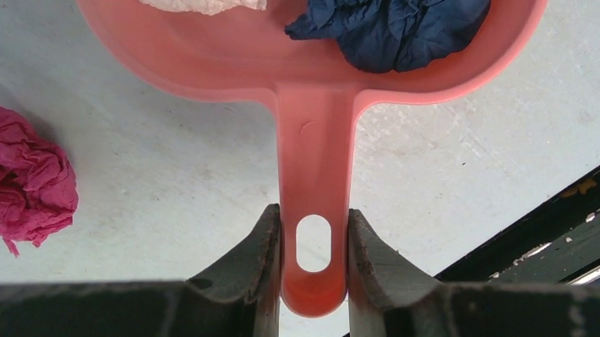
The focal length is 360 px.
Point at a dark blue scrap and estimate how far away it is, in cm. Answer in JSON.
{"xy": [395, 10], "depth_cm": 12.1}
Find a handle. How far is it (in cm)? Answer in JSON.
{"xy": [313, 255], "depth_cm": 21.7}
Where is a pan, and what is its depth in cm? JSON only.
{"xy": [218, 48], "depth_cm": 13.6}
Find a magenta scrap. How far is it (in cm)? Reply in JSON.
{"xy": [19, 175], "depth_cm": 14.7}
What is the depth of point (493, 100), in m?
0.163
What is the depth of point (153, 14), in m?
0.126
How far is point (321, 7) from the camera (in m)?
0.121
